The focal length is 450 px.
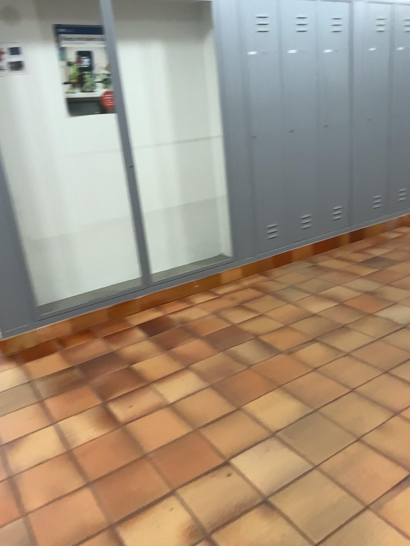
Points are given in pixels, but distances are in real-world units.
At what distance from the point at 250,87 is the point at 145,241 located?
4.87ft

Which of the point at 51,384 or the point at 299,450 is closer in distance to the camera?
the point at 299,450

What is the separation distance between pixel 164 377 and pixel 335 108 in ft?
9.82

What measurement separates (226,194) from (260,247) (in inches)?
25.1

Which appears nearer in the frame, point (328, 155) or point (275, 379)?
point (275, 379)

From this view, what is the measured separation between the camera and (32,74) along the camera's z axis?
3.06 m

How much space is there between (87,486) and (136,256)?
2.05 m

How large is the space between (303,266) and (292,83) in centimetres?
156

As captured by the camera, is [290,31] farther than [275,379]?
Yes

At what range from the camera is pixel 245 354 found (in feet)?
8.72

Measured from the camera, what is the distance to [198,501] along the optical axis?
168cm

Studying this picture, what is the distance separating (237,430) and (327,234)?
2.82 m

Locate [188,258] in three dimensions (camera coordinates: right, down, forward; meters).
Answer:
(-0.14, -0.08, 4.00)

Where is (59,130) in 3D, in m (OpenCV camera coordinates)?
(-1.03, -0.98, 3.23)

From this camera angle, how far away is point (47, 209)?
3307 millimetres

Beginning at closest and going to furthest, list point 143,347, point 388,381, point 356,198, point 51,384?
point 388,381 < point 51,384 < point 143,347 < point 356,198

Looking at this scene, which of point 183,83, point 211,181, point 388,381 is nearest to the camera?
point 388,381

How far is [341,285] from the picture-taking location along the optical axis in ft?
11.4

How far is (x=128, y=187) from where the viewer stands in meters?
3.58

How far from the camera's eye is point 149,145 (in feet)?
11.9

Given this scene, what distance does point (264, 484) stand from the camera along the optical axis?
5.66 ft

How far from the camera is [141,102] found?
353 cm

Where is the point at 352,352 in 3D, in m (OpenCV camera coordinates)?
(0.84, 0.48, 2.56)
